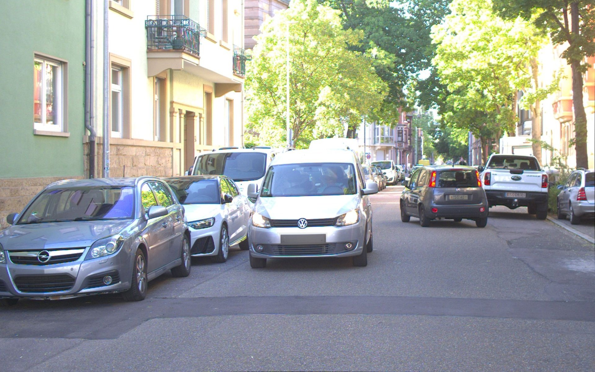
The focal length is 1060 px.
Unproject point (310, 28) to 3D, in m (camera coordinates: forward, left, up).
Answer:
(59.31, -0.80, 8.49)

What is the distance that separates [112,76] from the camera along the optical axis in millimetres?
25263

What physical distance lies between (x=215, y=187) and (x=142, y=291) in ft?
21.5

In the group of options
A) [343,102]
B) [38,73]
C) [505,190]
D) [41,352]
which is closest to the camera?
[41,352]

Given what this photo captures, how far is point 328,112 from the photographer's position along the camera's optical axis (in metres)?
58.5

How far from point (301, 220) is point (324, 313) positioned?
4851 millimetres

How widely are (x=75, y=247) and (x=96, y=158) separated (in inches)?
505

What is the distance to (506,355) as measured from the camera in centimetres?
856

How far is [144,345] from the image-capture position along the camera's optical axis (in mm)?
9259

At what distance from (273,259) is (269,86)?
45.3 meters

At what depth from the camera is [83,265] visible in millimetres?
11449

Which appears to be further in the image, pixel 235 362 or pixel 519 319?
pixel 519 319

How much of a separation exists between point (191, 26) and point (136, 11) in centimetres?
248

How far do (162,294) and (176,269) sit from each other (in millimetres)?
738

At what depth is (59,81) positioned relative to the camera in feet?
75.1

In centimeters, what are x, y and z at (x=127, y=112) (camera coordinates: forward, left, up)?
(2744, 434, 180)

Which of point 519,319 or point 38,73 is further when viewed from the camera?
point 38,73

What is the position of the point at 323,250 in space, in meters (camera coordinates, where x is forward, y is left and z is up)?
(15.41, -0.41, -0.99)

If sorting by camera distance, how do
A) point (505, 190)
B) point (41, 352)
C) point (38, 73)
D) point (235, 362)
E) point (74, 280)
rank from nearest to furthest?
point (235, 362) < point (41, 352) < point (74, 280) < point (38, 73) < point (505, 190)

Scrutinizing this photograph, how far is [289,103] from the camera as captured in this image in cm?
6034

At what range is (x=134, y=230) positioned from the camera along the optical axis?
1206 centimetres

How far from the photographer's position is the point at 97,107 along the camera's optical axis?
24.0 metres

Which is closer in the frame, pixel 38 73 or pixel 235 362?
pixel 235 362
